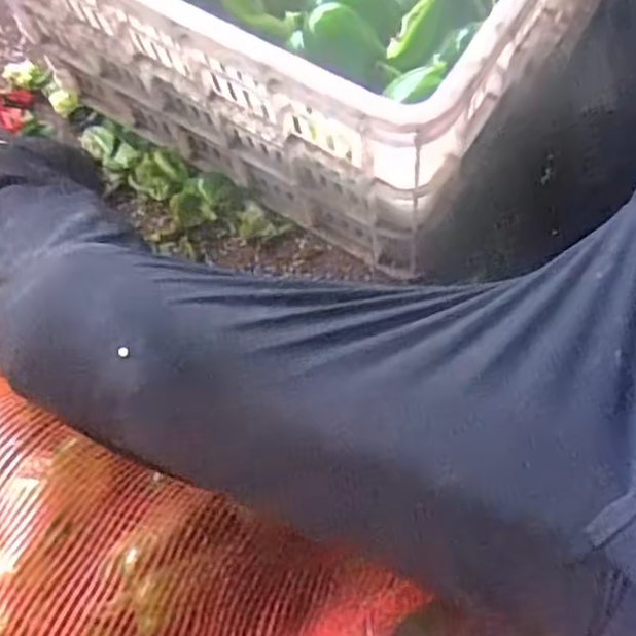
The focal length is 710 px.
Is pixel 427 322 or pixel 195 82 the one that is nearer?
pixel 427 322

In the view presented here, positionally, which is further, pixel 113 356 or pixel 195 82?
pixel 195 82

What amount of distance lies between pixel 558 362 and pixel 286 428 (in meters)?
0.153

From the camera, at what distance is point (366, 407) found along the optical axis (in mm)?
373

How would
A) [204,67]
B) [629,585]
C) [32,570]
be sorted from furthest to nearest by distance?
[204,67], [32,570], [629,585]

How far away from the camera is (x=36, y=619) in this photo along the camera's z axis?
17.31 inches

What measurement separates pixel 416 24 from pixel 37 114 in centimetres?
43.3

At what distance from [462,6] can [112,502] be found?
0.542m

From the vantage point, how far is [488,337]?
394 millimetres

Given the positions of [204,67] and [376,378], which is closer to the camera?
[376,378]

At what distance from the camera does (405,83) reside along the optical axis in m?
0.572

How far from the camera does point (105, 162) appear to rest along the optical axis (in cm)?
77.3

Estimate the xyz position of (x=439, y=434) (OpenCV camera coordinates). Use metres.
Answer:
(0.066, 0.063, 0.375)

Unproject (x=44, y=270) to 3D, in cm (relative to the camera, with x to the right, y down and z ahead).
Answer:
(-16.1, -2.8, 43.0)

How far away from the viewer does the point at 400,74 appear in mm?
593

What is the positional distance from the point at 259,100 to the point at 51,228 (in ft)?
0.618

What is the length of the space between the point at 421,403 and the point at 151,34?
14.94 inches

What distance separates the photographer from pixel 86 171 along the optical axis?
0.759 metres

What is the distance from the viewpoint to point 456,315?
40.8 centimetres

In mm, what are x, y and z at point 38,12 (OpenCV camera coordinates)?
(-256, -281, 669)

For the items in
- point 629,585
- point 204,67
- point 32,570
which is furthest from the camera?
point 204,67

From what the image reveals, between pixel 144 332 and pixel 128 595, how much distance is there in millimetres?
195

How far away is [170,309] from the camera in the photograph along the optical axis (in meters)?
0.380
